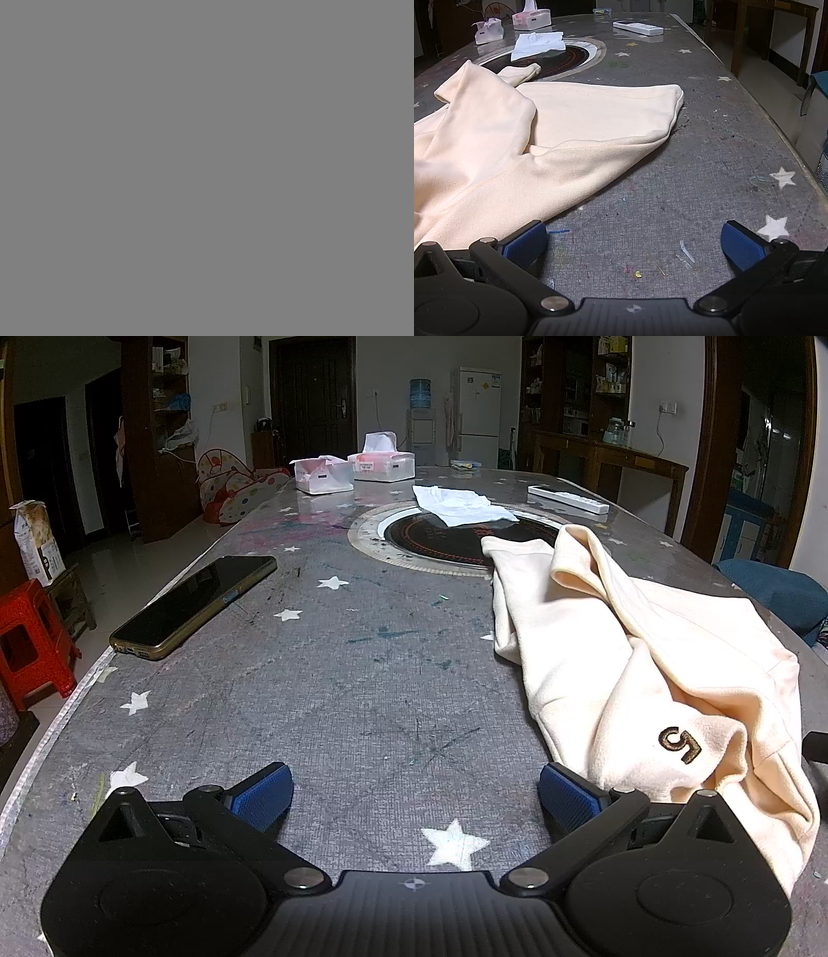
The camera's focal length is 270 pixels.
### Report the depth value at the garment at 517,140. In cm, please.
19.6 centimetres.

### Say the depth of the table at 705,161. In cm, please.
20.5 centimetres.

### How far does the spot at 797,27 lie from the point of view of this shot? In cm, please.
186.1 centimetres.

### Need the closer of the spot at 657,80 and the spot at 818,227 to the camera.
The spot at 818,227.

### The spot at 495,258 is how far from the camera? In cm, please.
7.7 centimetres.

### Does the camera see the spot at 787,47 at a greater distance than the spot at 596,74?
Yep.

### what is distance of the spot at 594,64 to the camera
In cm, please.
39.9 centimetres.

